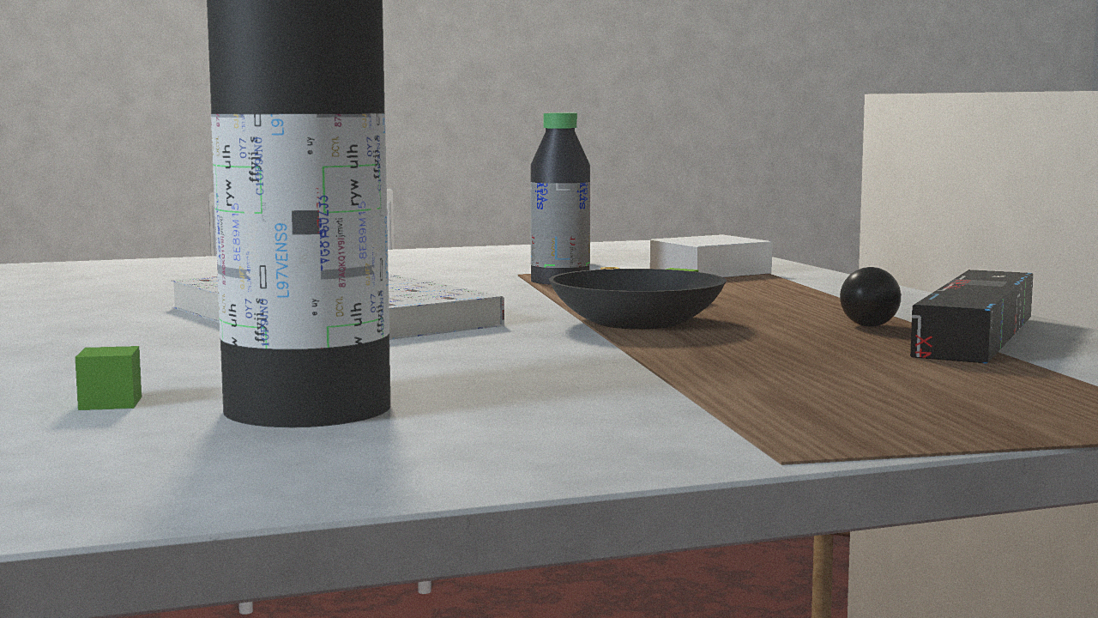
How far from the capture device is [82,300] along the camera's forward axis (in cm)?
110.2

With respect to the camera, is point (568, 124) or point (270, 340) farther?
point (568, 124)

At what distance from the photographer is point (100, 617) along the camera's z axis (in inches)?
19.39

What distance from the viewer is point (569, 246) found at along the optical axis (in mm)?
1179

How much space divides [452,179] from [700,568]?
1674mm

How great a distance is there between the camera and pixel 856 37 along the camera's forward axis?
14.989 ft

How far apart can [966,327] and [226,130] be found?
1.505 feet

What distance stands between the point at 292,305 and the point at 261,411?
0.057 m

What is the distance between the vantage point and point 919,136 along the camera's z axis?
1558 mm

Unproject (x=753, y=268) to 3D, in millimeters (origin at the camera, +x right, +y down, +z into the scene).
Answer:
(191, -38, 1244)

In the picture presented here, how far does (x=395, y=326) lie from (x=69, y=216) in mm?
3248

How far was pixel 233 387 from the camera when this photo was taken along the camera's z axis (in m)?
0.678

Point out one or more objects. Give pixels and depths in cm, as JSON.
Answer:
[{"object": "box", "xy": [971, 316], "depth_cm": 82.0}, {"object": "bottle", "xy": [559, 201], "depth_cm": 117.2}]

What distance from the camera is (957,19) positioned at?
4677 mm

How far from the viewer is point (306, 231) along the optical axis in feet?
2.144

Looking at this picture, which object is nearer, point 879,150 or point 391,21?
point 879,150

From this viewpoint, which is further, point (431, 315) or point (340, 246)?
point (431, 315)

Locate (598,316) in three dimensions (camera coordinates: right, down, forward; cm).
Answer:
(3.5, 0.5, 93.8)
